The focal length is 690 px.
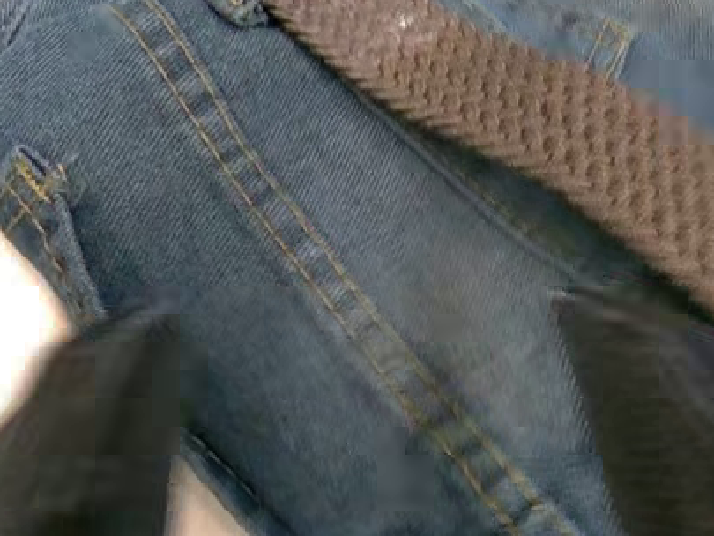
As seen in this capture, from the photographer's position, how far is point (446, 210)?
0.490ft

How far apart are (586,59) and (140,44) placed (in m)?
0.111

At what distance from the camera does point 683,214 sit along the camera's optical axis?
13.8cm

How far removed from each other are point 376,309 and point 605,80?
0.069 metres

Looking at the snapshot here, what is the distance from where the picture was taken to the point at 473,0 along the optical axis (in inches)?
6.80

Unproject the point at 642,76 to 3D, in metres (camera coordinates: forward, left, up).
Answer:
(0.183, -0.075, 0.051)

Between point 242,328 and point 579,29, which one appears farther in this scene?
point 579,29

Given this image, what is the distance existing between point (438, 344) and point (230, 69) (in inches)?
2.85

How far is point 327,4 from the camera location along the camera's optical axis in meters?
0.151

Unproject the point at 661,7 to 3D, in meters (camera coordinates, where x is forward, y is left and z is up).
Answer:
(0.197, -0.087, 0.075)

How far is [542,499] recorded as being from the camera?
0.438 feet

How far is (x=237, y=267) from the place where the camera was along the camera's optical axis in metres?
0.135

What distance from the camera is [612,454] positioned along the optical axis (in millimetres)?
87

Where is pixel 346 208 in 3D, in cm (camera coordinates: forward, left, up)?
(14.5, 0.3, 1.3)

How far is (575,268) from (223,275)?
7.3 cm

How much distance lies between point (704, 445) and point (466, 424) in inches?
2.81

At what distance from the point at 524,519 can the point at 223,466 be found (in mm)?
58

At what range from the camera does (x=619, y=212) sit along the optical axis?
0.444 ft

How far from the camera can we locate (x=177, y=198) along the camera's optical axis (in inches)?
5.25
